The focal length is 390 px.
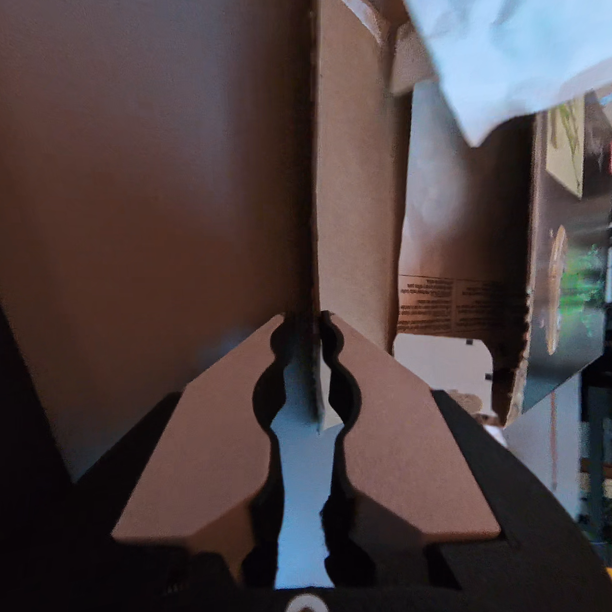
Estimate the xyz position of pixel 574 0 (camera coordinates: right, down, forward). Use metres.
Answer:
(0.085, -0.094, 0.132)

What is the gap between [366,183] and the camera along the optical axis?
18.1 centimetres

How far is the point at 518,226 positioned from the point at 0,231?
282 mm

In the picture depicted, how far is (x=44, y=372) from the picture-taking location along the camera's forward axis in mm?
97

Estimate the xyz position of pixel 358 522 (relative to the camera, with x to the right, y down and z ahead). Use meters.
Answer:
(0.010, 0.041, 0.067)

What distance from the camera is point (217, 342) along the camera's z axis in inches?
5.21

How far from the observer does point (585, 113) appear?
9.71 inches

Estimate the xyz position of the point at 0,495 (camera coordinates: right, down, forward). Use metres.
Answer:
(-0.061, 0.039, 0.074)

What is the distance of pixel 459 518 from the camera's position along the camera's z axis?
6.2 cm

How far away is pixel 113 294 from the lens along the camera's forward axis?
11.0 cm

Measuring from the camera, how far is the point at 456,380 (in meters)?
0.176

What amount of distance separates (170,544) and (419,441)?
0.051 m

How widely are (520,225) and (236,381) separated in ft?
0.823

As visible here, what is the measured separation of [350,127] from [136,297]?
114mm

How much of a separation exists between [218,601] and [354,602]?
0.060 ft

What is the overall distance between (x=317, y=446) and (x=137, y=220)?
11.5 cm

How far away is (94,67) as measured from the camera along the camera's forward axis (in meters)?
0.110

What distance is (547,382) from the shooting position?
0.687ft
